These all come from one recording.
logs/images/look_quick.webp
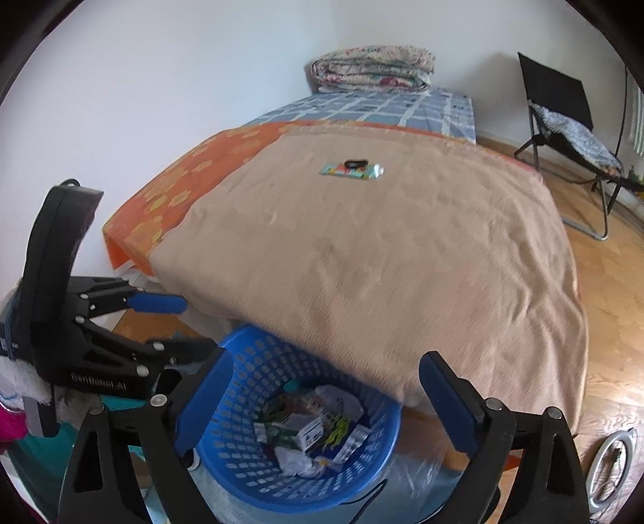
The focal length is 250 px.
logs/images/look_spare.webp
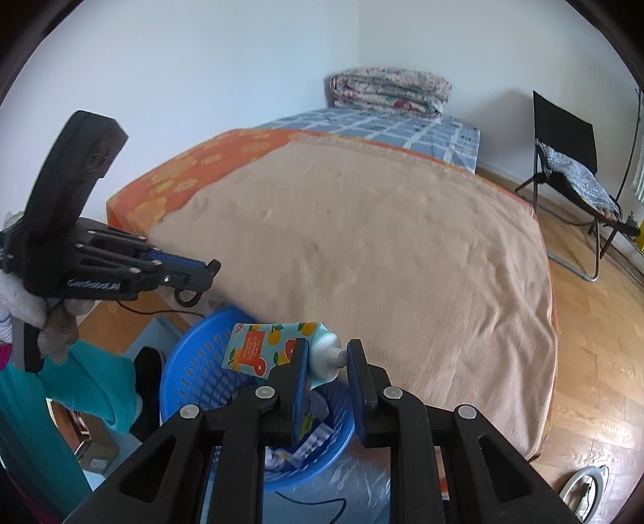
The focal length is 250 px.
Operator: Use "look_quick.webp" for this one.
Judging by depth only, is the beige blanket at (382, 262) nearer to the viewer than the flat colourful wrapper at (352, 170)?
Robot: Yes.
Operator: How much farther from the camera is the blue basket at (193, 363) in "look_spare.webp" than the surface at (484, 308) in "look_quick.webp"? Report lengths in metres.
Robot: 0.09 m.
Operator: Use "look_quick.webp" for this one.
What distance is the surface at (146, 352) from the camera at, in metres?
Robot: 0.11 m.
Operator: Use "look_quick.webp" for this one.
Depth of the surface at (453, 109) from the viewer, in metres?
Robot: 0.83 m.
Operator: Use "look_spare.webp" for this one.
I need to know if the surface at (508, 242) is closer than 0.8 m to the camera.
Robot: Yes.
